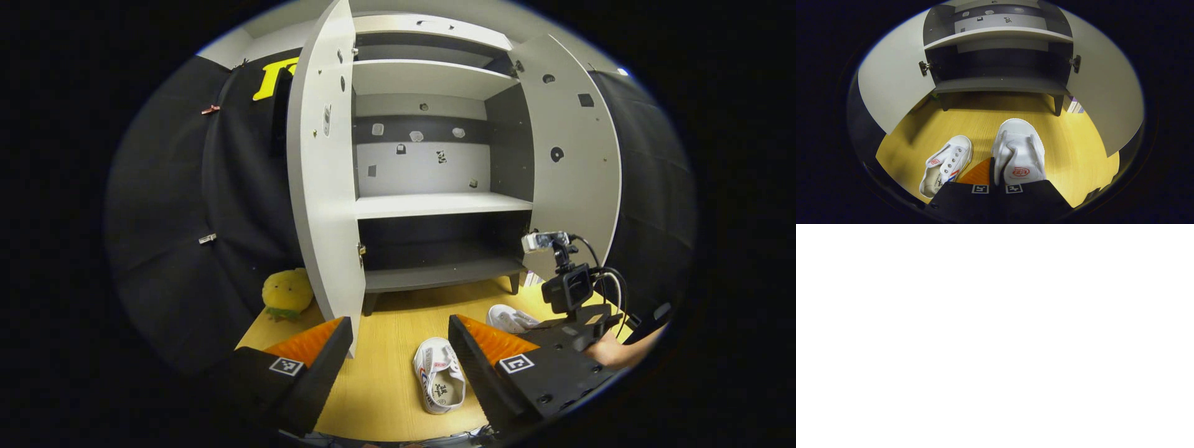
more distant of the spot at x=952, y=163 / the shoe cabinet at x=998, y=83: The shoe cabinet at x=998, y=83.
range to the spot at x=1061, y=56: 22.0 cm.
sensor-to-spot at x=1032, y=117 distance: 33.9 cm.
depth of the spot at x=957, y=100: 44.9 cm.
